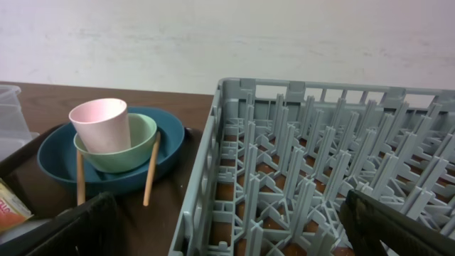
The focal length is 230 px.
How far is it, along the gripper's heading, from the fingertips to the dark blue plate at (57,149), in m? Estimated 0.22 meters.
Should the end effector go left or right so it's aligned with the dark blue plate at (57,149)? I'm going with left.
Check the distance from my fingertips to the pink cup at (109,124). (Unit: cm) 26 centimeters from the fingertips.
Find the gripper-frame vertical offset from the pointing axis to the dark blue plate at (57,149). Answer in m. The gripper should go 0.10 meters down.
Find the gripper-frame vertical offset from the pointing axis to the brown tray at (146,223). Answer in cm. Move 15 centimeters down.
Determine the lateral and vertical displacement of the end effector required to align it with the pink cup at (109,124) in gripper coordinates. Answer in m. You'd move 0.15 meters left and 0.05 meters down.
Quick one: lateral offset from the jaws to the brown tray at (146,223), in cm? Something like 10 centimeters left.
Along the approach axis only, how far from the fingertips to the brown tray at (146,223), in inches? Still 5 inches.
